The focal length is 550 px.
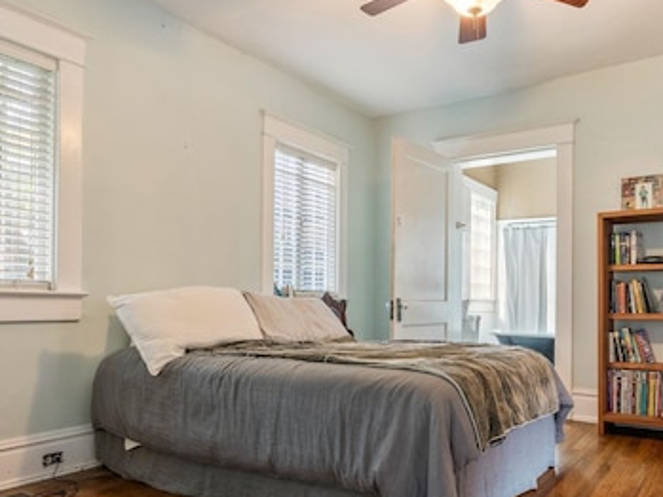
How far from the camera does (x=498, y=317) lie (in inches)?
261

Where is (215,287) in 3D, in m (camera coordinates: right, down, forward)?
(-0.71, 0.25, 3.50)

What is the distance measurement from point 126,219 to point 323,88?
7.12 feet

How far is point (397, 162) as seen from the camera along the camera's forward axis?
403 cm

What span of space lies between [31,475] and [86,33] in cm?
227

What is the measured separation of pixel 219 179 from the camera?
379cm

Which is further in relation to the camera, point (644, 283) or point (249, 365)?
point (644, 283)

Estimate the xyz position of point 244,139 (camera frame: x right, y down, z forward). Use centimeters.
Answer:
(-60, -75, 400)

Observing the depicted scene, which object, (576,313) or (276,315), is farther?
(576,313)

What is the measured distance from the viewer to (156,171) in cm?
340

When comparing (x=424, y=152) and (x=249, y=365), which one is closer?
(x=249, y=365)

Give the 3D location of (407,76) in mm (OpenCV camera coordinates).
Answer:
(601, -1318, 4392)

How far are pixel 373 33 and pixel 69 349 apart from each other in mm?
2648

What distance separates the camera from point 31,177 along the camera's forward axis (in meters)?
2.89

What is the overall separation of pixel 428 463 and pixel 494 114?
3.60 meters

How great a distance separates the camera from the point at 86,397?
9.73 ft

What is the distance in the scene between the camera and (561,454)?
3141mm

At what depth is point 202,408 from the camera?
2380mm

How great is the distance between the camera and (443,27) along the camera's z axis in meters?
3.59

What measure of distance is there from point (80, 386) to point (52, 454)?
36cm

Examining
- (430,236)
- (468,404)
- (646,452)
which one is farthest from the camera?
(430,236)

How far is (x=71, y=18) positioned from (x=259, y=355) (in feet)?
6.67

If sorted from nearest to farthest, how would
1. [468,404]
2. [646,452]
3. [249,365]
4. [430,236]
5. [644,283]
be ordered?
[468,404] < [249,365] < [646,452] < [644,283] < [430,236]
